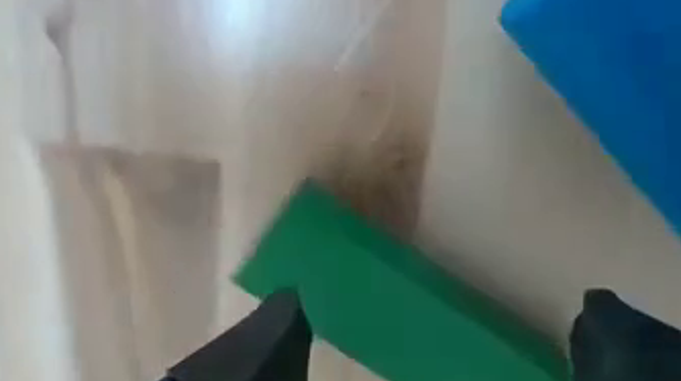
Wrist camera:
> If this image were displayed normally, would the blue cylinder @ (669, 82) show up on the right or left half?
right
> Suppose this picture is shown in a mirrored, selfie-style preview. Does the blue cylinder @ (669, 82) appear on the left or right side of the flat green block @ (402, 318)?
left
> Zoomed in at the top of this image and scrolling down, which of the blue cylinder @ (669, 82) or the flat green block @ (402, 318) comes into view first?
the blue cylinder
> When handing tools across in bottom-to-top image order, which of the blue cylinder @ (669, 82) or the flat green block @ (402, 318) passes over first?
the flat green block
